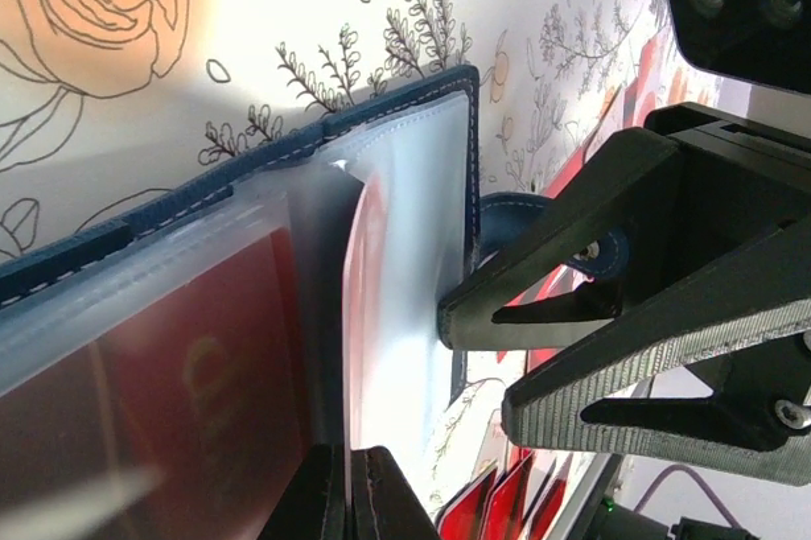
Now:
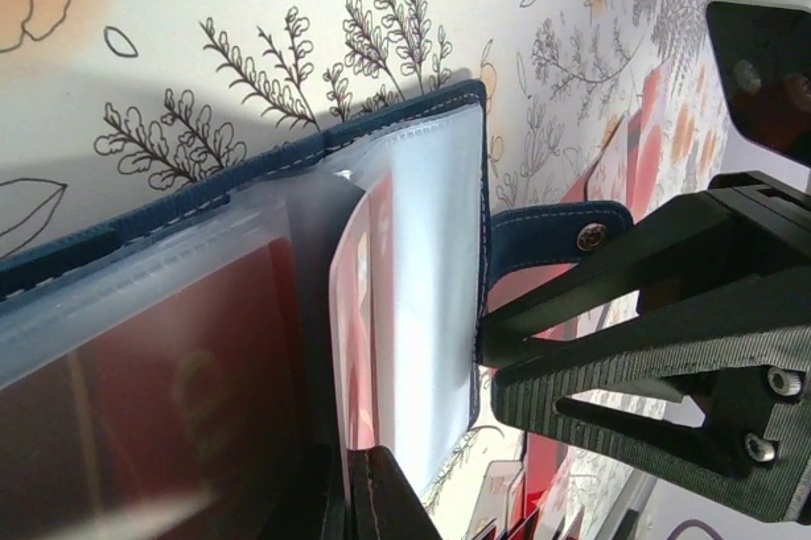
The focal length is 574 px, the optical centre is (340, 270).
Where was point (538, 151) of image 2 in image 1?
[543, 127]
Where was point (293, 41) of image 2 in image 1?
[345, 53]
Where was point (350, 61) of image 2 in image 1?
[389, 64]
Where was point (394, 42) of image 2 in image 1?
[424, 44]
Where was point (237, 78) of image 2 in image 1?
[302, 90]
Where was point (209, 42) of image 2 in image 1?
[282, 62]
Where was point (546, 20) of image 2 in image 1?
[553, 5]
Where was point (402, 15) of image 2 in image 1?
[431, 18]
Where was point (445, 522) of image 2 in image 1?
[455, 462]
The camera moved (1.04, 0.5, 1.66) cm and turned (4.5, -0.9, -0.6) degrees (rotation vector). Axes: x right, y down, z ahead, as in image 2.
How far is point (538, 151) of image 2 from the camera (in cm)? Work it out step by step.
Match in image 1: (543, 127)
Lens distortion: small
Without the rotation = (543, 127) rotated by (-4.5, 0.9, 0.6) degrees = (551, 176)
Parallax in y = 176 - 151 = 25 px
Pixels from centre = 176 - 270 = -94 px
Depth = (focal length * move down - pixels from centre * move ahead) / parallax = (574 * 0.5 - (-94) * 1.66) / 25 = (287 - (-156.04)) / 25 = 443.04 / 25 = 17.7 cm
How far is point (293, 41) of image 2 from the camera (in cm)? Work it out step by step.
Match in image 1: (345, 53)
Lens distortion: small
Without the rotation = (345, 53) rotated by (-4.5, 0.9, 0.6) degrees = (356, 103)
Parallax in x = 356 - 293 = 63 px
Pixels from centre = 356 - 340 = 16 px
Depth = (focal length * move right - pixels from centre * move ahead) / parallax = (574 * 1.04 - 16 * 1.66) / 63 = (596.96 - 26.56) / 63 = 570.4 / 63 = 9.1 cm
